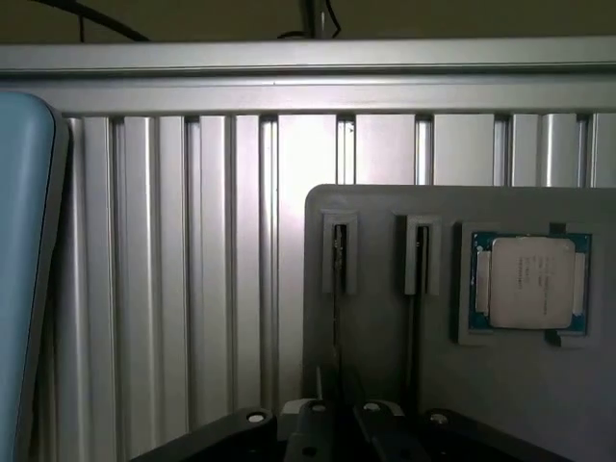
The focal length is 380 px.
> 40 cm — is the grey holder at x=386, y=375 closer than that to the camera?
yes
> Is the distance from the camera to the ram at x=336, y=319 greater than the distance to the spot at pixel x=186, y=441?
yes
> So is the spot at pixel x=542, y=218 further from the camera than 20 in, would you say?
no
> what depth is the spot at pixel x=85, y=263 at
~20.1 cm
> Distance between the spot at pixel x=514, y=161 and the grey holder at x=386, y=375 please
~12.7 cm
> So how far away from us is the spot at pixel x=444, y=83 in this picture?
~19.3 cm
